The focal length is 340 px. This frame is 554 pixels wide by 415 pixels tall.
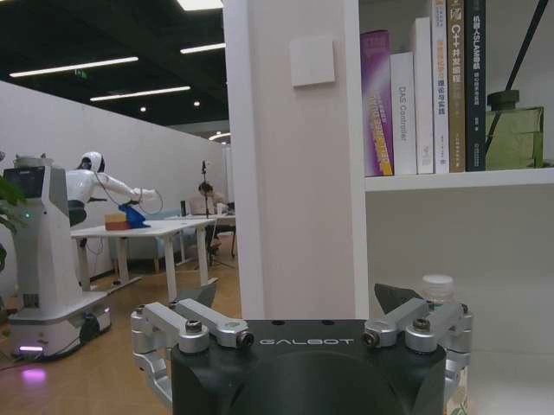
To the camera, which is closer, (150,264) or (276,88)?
(276,88)

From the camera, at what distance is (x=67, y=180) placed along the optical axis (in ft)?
8.270

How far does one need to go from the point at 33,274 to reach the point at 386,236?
7.857 feet

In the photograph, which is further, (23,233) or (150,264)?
(150,264)

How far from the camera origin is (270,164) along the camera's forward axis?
71.9 centimetres

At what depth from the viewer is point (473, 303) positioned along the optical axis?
0.649 meters

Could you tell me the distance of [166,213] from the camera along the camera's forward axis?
14.275ft

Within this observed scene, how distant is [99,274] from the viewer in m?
4.114

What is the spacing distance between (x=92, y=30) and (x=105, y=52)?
0.430 metres

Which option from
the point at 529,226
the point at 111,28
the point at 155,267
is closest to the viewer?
the point at 529,226

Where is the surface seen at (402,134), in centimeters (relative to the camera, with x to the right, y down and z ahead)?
(17.7, -10.9, 48.0)

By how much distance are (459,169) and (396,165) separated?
0.267 ft

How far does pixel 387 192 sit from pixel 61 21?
21.382 ft

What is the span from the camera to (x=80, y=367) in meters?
2.103

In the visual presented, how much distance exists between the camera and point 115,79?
672.3 centimetres

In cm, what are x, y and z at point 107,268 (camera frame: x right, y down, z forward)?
(-210.1, 70.8, 424.0)

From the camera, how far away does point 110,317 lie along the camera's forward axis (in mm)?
2877

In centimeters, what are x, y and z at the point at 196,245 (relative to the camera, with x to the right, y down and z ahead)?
(-124.0, 52.8, 526.3)

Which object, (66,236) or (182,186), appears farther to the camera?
(182,186)

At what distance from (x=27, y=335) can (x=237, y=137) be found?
229.7cm

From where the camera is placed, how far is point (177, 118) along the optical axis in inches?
263.11

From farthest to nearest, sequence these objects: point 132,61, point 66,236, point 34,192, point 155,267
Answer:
point 132,61
point 155,267
point 66,236
point 34,192

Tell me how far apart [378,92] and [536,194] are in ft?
1.231
